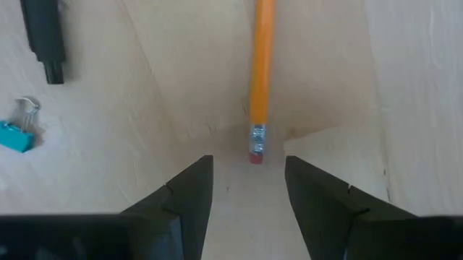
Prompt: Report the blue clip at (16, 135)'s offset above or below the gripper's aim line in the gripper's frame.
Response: 0.6 inches up

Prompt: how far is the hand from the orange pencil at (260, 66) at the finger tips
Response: 1.8 inches

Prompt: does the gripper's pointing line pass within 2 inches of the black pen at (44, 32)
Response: No

